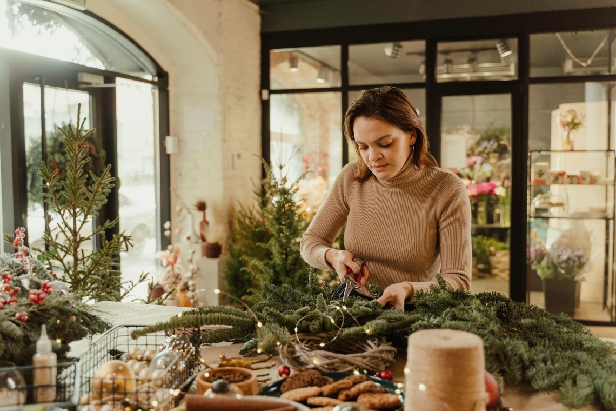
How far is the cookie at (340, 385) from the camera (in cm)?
109.9
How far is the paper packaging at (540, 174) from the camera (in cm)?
512.5
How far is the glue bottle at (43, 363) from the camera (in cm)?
106.8
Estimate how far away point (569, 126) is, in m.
5.09
